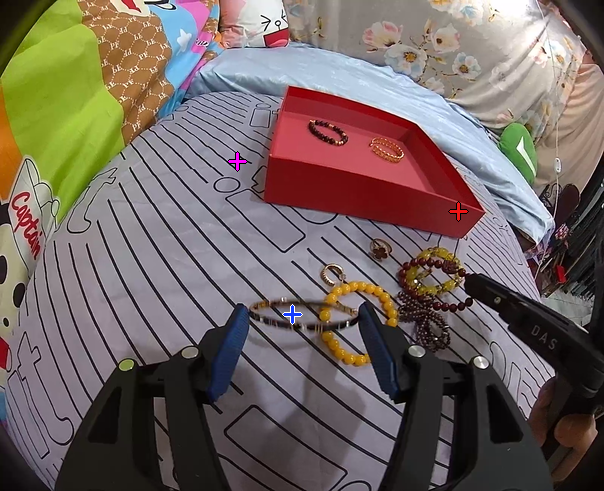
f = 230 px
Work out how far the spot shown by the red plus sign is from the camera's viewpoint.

Depth: 20.0cm.

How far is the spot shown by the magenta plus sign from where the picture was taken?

The depth is 23.5cm.

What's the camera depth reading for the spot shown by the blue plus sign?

Approximately 15.2cm.

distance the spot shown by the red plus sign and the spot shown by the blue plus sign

I'd say 19.5cm.

